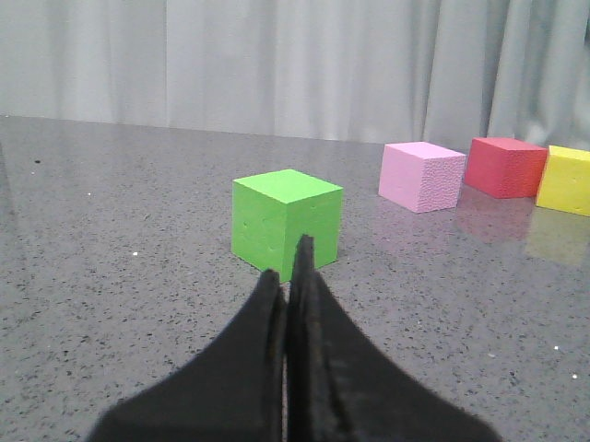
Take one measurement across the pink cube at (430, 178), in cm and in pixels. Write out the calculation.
Real size ≈ 8.5 cm
Edge pixels: (382, 169), (460, 185)
Apparent size = sqrt((460 - 382)^2 + (185 - 169)^2) = 80 px
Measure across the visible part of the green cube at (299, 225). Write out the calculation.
Real size ≈ 8.2 cm
Edge pixels: (233, 224), (339, 226)
Apparent size = sqrt((339 - 233)^2 + (226 - 224)^2) = 106 px
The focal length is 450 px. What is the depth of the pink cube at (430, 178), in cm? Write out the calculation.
Depth = focal length * real size / apparent size = 450 * 8.5 / 80 = 47.8 cm
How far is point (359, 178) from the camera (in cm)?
58.7
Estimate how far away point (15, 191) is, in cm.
45.8
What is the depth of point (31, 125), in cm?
73.6
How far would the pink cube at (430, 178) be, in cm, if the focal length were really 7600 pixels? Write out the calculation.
Depth = focal length * real size / apparent size = 7600 * 8.5 / 80 = 807.5 cm
